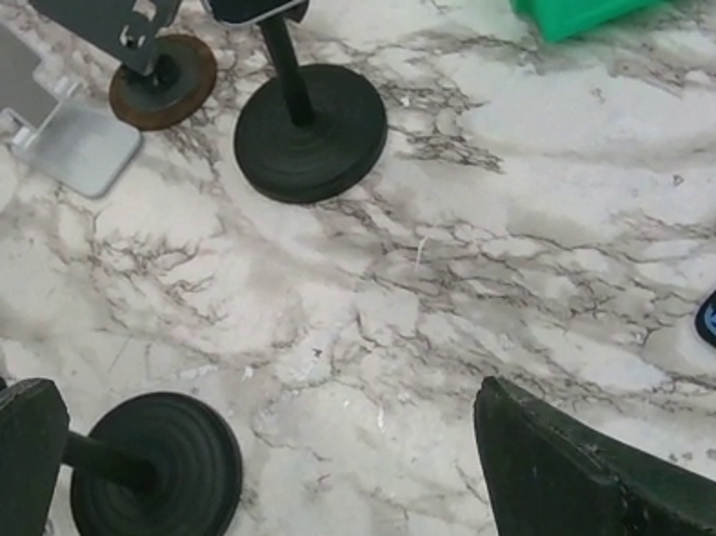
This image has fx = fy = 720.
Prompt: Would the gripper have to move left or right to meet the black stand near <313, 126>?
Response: Right

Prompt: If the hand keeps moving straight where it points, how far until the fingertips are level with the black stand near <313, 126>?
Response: About 0.334 m

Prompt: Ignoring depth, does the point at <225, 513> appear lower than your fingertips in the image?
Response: Yes

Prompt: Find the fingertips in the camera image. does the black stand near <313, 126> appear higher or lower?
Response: Higher

